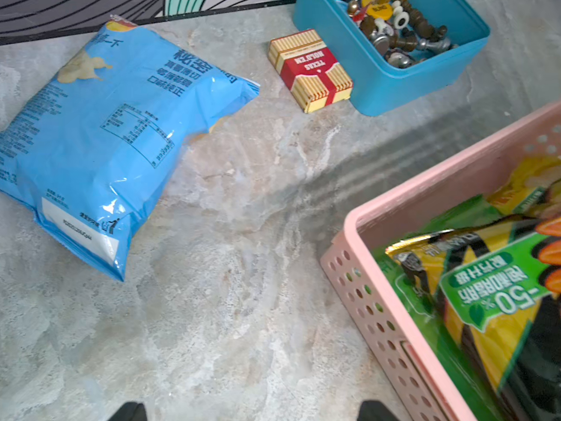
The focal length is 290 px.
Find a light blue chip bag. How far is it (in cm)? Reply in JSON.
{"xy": [84, 155], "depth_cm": 20.5}
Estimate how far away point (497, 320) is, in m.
0.18
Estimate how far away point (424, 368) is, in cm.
19.3
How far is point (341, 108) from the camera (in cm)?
35.7
